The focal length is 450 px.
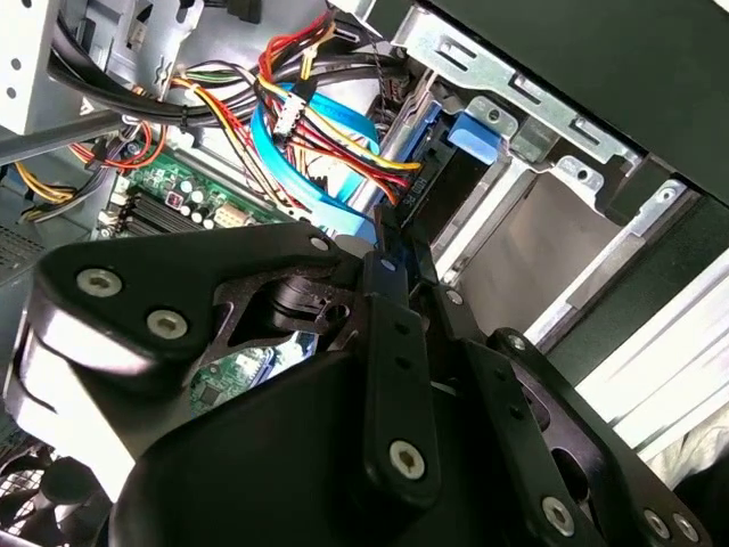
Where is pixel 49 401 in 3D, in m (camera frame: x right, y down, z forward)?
(-0.052, 0.022, 0.074)

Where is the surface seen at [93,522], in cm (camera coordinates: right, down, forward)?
(-19.4, 18.1, 32.1)

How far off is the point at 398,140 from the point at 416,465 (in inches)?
4.73

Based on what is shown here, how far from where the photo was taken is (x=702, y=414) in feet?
1.240

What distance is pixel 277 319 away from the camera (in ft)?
0.363

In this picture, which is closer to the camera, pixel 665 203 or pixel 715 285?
pixel 665 203

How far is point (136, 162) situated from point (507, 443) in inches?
11.47

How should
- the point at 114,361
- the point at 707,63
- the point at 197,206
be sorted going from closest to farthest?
1. the point at 114,361
2. the point at 707,63
3. the point at 197,206

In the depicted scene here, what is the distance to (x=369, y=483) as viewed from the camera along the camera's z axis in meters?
0.060

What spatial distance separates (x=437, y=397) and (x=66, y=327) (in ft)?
0.217

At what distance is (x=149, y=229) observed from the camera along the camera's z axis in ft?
1.058

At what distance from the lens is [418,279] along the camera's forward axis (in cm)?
13.0

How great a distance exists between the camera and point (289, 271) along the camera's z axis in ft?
0.335

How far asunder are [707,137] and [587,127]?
0.104ft

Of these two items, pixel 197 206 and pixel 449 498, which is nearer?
pixel 449 498

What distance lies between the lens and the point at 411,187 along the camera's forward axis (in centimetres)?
15.6

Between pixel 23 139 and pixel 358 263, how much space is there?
185 mm

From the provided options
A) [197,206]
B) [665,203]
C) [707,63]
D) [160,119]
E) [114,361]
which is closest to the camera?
[114,361]

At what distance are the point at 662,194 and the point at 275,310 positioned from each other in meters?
0.122

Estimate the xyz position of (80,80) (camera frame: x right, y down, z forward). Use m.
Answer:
(-0.130, -0.088, 0.206)

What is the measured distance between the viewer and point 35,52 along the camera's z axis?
142 millimetres

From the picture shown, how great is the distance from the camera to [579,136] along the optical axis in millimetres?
132

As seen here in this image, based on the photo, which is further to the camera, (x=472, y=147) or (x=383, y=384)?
(x=472, y=147)
